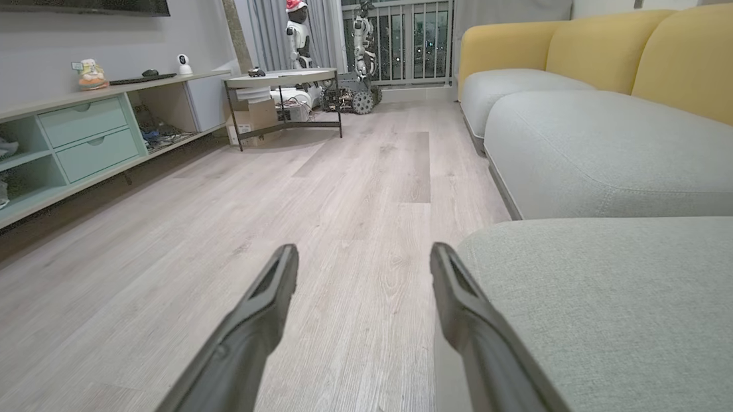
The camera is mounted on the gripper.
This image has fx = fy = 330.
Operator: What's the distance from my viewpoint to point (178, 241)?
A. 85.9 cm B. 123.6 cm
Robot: B.
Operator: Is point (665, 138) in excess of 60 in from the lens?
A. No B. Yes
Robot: A.
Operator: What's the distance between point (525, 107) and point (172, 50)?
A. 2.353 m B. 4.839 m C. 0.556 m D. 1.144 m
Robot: A.
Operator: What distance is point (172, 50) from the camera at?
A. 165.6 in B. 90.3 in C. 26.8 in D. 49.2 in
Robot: B.
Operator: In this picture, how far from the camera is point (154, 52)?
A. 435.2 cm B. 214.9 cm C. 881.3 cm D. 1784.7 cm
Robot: B.
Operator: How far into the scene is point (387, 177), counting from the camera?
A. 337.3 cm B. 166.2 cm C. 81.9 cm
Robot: B.
